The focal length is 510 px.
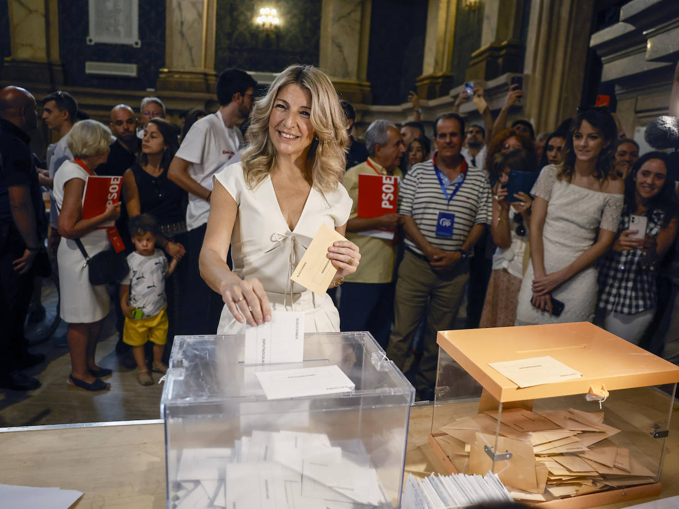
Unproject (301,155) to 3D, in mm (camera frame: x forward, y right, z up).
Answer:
(1666, -124, 327)

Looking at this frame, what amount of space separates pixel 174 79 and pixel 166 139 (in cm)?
553

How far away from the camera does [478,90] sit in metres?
4.40

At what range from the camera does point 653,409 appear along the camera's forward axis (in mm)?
1226

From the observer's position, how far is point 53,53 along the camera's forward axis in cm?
772

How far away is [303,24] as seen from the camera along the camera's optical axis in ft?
30.2

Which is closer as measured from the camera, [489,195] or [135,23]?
[489,195]

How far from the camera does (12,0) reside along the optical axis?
282 inches

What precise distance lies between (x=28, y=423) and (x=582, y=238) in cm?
301

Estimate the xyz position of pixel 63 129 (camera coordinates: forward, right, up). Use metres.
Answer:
(3.43, -1.85, 0.84)

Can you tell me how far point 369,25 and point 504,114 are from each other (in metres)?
5.88

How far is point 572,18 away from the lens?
3.82 meters

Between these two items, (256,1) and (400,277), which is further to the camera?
(256,1)

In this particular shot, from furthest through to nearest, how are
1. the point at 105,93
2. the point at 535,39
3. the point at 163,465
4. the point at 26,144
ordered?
the point at 105,93
the point at 535,39
the point at 26,144
the point at 163,465

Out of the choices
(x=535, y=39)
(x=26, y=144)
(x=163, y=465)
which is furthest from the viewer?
(x=535, y=39)

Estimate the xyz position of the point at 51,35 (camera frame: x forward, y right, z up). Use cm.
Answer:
(758, -426, 326)

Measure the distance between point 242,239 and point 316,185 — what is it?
0.97ft

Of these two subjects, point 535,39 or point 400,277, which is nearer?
point 400,277

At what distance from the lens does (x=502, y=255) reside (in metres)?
3.00

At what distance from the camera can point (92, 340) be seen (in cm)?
316

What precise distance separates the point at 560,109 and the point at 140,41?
726 centimetres

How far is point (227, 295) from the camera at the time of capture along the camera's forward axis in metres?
1.10

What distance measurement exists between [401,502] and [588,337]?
0.78m
